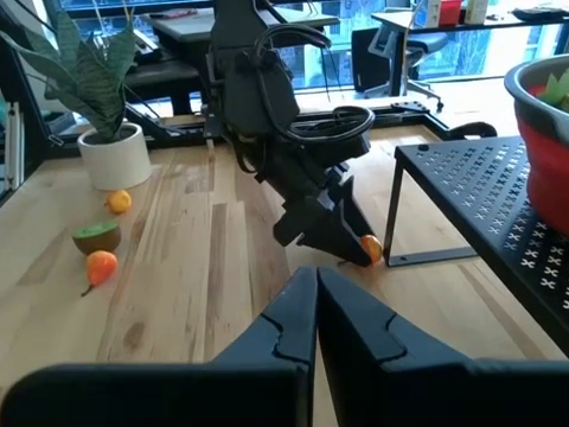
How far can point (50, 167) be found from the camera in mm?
676

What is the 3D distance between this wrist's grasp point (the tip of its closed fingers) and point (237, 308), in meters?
0.282

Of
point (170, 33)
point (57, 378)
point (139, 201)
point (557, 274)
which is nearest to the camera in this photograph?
point (57, 378)

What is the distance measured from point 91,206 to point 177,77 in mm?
533

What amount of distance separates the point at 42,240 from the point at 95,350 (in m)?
0.224

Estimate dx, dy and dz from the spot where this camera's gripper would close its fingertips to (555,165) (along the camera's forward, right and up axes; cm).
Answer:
(8.3, 12.6, 4.3)

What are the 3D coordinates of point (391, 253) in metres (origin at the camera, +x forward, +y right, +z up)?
(0.433, 0.121, -0.045)

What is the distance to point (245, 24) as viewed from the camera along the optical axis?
376 mm

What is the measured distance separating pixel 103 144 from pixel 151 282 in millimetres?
259

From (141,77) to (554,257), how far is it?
38.40 inches

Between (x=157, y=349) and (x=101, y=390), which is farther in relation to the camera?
(x=157, y=349)

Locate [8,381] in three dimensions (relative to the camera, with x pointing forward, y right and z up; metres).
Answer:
(0.317, -0.230, -0.140)

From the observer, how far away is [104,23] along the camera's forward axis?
327.6 cm

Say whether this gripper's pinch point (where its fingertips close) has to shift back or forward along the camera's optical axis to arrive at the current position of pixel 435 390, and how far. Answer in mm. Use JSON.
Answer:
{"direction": "back", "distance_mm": 68}

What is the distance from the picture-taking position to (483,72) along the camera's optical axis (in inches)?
140.37

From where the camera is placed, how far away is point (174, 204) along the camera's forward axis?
549 millimetres

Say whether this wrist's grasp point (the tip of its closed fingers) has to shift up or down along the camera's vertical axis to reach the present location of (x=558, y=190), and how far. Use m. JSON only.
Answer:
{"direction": "up", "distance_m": 0.031}

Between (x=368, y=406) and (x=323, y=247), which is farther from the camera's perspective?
(x=323, y=247)

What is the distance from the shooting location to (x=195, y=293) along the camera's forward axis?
396mm

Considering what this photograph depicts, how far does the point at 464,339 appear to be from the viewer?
0.332 meters

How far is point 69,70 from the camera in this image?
19.81 inches

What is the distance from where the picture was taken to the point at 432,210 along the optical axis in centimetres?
50.3

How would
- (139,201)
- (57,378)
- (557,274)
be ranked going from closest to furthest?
1. (57,378)
2. (557,274)
3. (139,201)

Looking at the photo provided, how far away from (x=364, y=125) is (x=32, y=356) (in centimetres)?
36.9

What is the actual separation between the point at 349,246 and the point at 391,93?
2.723 m

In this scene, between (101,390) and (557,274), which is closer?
(101,390)

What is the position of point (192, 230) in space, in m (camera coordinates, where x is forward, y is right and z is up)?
(0.492, -0.117, -0.022)
